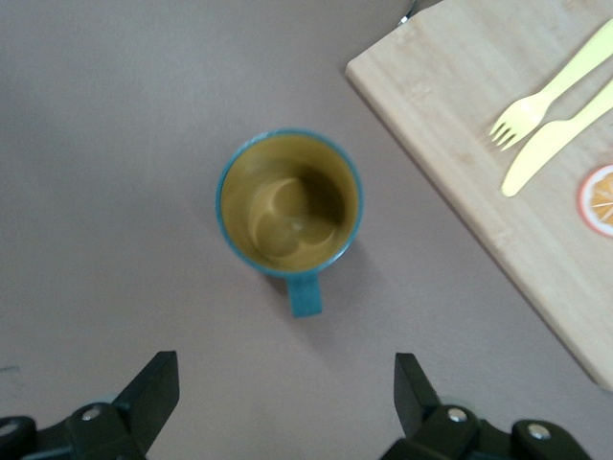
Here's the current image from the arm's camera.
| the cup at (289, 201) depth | 30.1 centimeters. |
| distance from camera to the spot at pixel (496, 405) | 28.7 centimeters. |
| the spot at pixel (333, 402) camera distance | 28.6 centimeters. |
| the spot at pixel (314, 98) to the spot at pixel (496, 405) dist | 28.7 centimeters. |
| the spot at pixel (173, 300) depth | 29.3 centimeters. |
